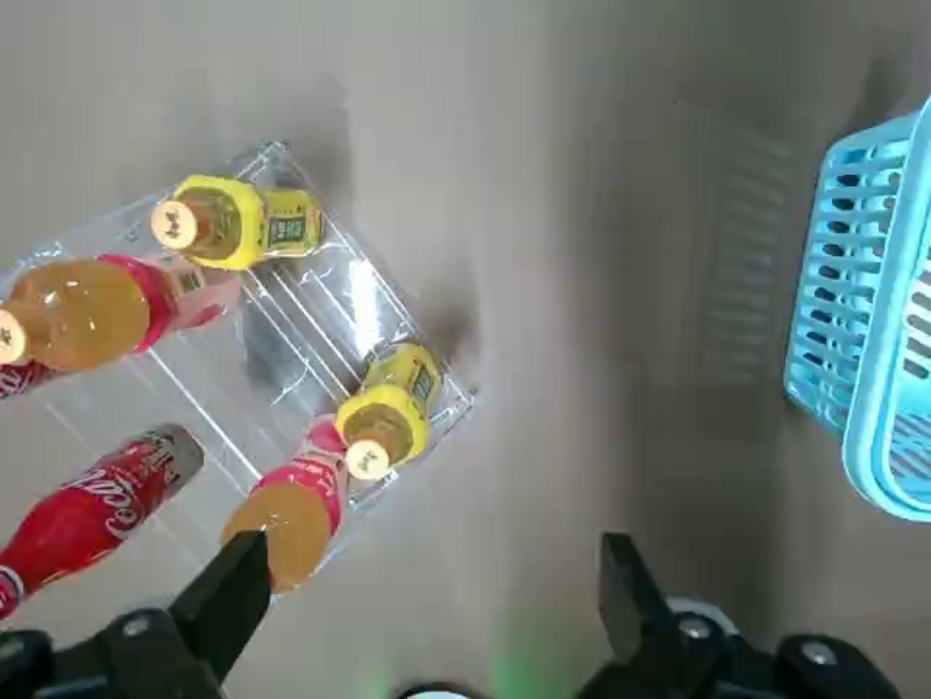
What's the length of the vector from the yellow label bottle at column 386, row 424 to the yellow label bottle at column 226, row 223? 17 cm.
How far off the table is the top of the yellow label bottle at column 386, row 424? 22 cm.
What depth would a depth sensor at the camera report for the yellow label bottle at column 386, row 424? 39 cm.
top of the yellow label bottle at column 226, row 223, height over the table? 22 cm.
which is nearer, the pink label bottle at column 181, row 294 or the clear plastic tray The pink label bottle.
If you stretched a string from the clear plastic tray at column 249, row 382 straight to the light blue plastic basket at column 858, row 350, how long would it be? 56 cm.
